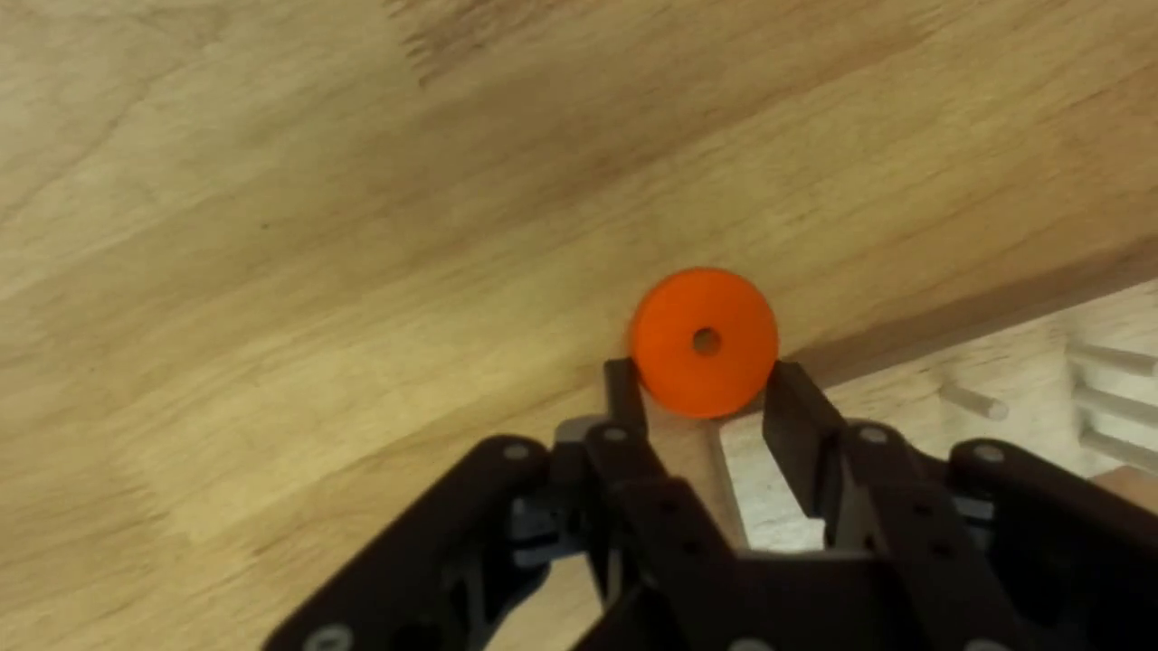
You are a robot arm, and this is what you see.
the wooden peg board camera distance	19.0 cm
